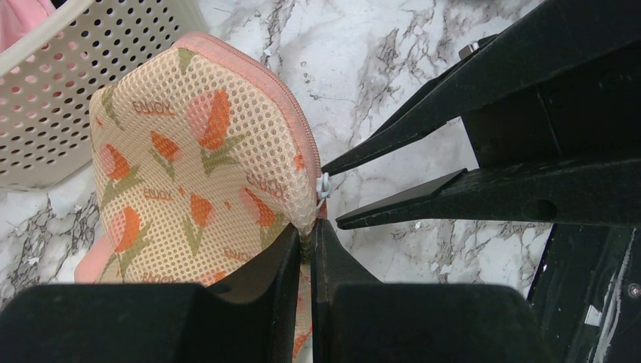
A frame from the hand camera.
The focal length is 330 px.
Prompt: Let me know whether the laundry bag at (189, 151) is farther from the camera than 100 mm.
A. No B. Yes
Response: B

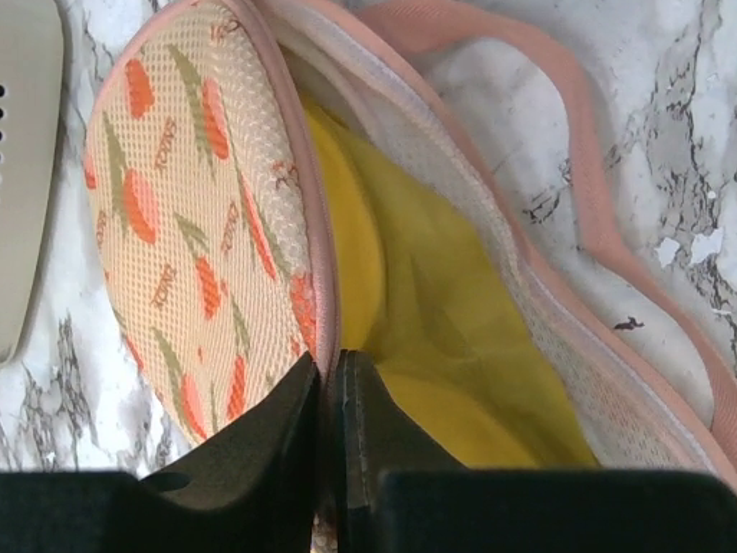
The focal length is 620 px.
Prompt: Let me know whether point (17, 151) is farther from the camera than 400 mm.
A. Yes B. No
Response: B

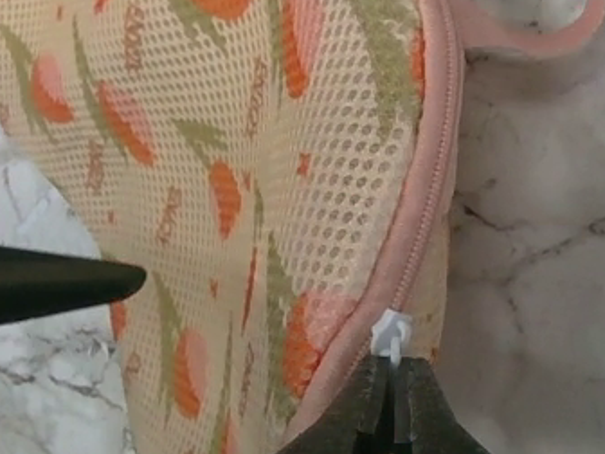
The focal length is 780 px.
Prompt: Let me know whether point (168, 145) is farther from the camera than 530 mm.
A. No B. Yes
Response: A

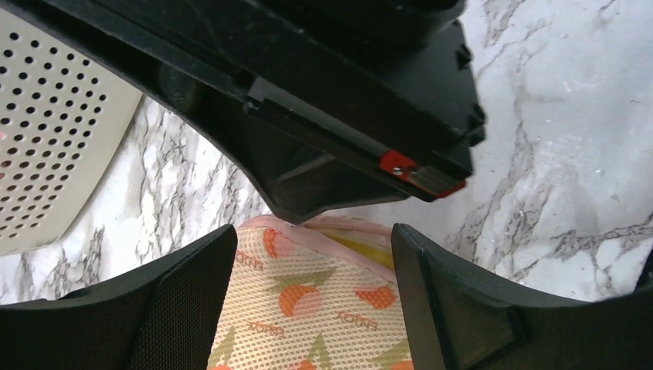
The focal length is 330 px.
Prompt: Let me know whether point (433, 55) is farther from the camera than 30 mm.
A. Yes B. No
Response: A

